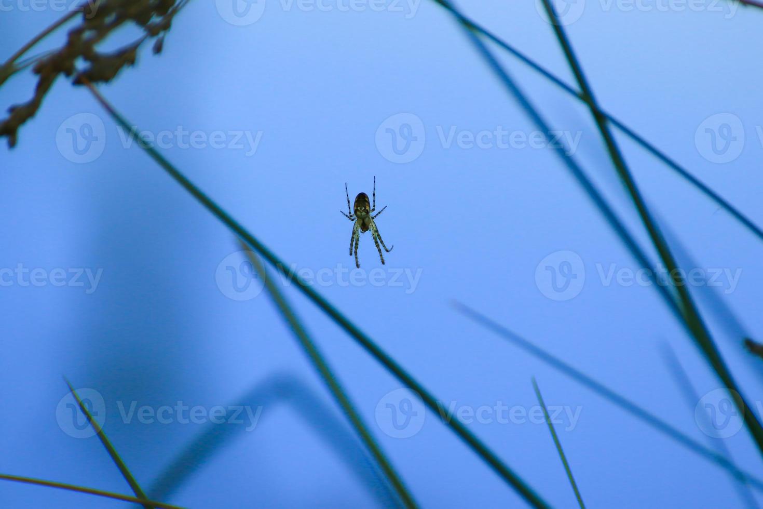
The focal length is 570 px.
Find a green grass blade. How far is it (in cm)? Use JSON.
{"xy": [579, 178], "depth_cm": 13.5}
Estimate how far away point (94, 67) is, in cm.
16.0
